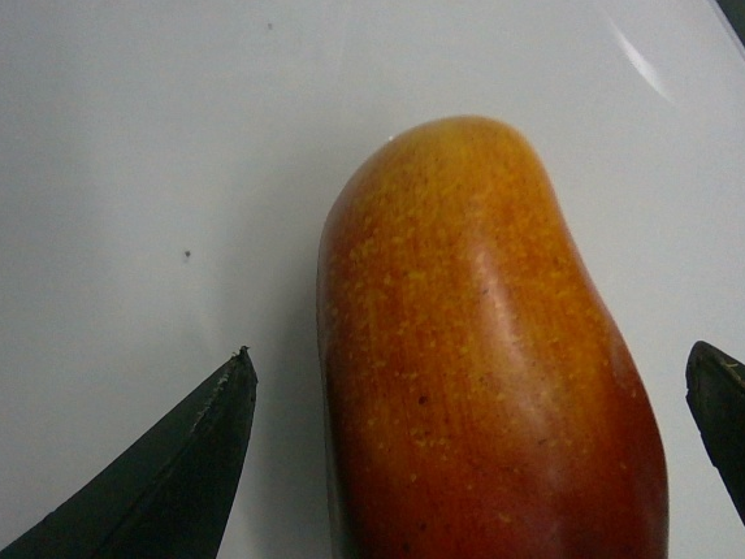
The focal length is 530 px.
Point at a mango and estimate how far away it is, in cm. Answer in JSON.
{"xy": [481, 365], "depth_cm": 7.7}
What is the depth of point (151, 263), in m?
0.130
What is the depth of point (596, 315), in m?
0.089
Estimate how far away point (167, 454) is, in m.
0.072
